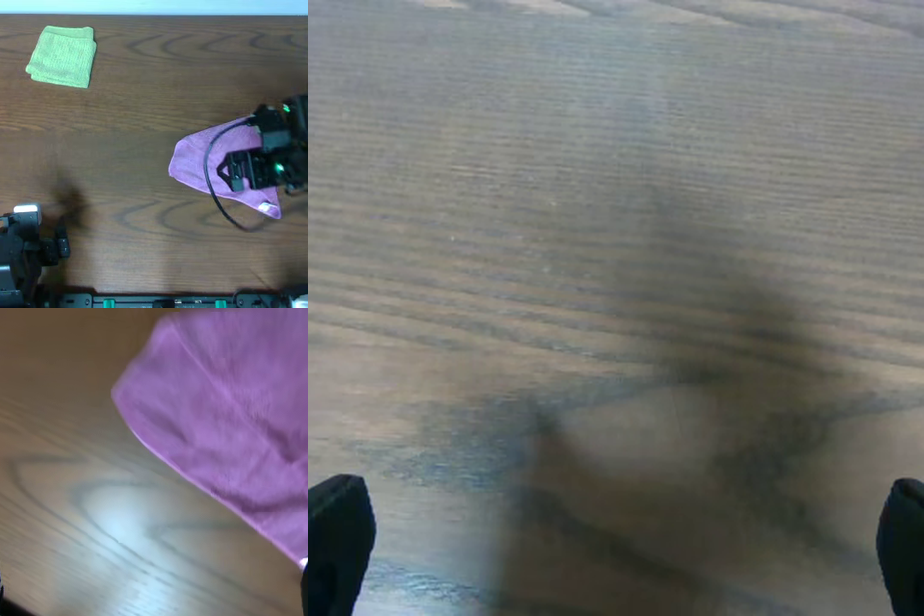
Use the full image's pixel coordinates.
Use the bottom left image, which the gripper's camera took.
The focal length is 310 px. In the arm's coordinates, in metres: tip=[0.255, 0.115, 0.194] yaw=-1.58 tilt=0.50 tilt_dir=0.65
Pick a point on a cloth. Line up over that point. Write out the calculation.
Cloth: pixel (284, 421)
Where the gripper would land: (216, 497)
Error right in the picture ≈ 0.057 m
Error up in the picture ≈ 0.069 m
Picture right, in the arm's axes = (cos(yaw), sin(yaw)) = (cos(-1.58), sin(-1.58)) = (-0.009, -1.000)
Picture up, in the arm's axes = (-sin(yaw), cos(yaw)) = (1.000, -0.009)
Move = error right × picture right + error up × picture up = 0.057 × (-0.009, -1.000) + 0.069 × (1.000, -0.009) = (0.068, -0.058) m
New position = tip + move = (0.255, 0.115) + (0.068, -0.058) = (0.323, 0.057) m
Distance to move = √(0.068² + (-0.058)²) = 0.089 m
Lined up to begin with (within 0.02 m)? 0.089 ≥ 0.02, so no
